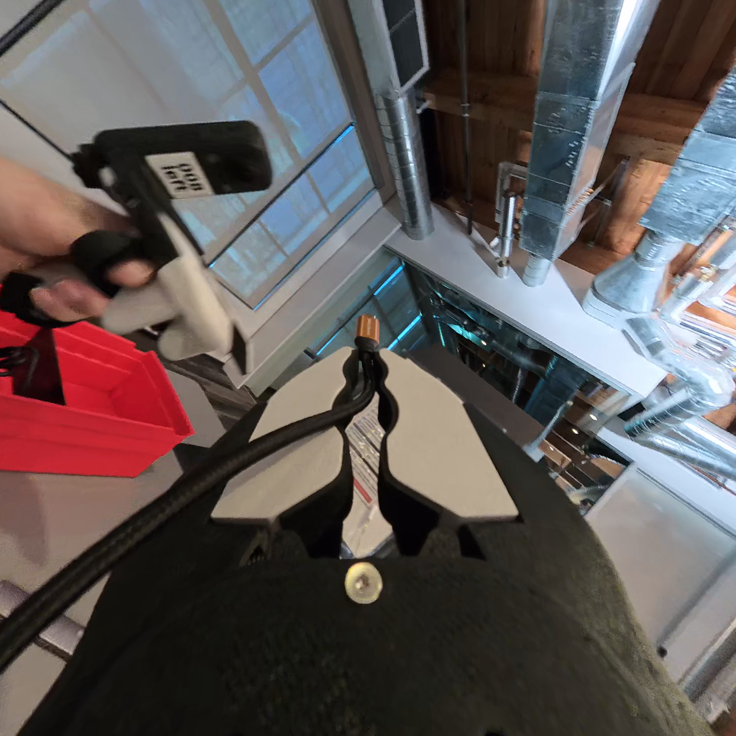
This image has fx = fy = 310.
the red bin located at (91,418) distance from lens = 1.1 feet
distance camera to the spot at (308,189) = 10.4 feet
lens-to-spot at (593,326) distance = 8.5 feet
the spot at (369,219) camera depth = 12.4 feet
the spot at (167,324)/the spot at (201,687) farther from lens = the spot at (167,324)
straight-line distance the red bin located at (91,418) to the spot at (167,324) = 0.7 feet
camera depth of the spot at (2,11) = 5.1 feet
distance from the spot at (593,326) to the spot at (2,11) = 13.6 feet
